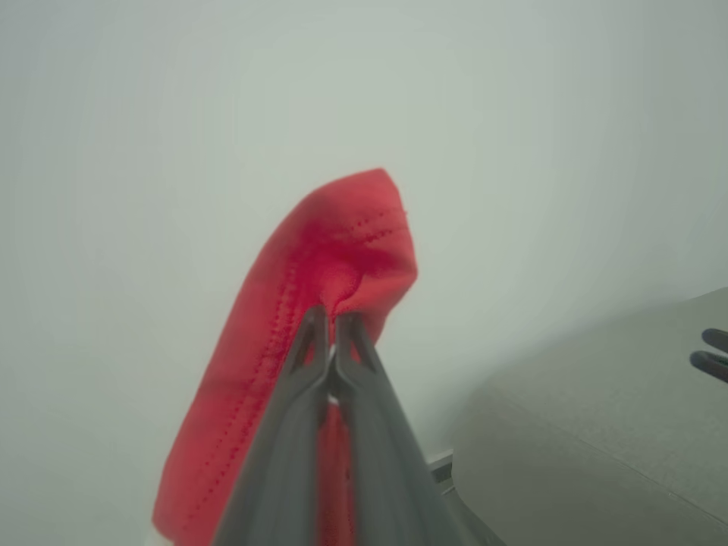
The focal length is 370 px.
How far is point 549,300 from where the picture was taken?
875 millimetres

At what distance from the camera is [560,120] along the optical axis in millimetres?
735

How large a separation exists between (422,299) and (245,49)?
18.71 inches

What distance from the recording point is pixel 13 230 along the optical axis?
377 millimetres

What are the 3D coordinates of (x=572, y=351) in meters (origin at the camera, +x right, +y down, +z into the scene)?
(0.391, 0.148, 0.706)

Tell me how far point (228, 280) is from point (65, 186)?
0.218 meters

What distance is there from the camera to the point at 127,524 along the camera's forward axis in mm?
516

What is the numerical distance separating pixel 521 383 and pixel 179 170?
602mm

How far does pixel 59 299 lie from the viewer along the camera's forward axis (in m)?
0.414

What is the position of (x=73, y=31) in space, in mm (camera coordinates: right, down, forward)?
(-308, -258, 366)

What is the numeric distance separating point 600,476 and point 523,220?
18.68 inches

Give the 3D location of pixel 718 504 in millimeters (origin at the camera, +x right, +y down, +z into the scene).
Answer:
(368, 239, 369)

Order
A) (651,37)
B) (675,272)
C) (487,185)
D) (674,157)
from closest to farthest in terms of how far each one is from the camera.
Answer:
(487,185), (651,37), (674,157), (675,272)

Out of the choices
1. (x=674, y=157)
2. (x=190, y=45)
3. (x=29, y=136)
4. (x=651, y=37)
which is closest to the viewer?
(x=29, y=136)

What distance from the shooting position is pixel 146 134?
0.422m

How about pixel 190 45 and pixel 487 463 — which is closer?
pixel 190 45

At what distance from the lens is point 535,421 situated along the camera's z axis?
54.6 centimetres

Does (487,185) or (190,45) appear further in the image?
(487,185)

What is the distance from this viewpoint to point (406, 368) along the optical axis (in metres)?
0.716

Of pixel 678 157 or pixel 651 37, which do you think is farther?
pixel 678 157

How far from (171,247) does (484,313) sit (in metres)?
0.604

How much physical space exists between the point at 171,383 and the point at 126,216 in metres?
0.240

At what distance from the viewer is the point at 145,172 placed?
1.412ft
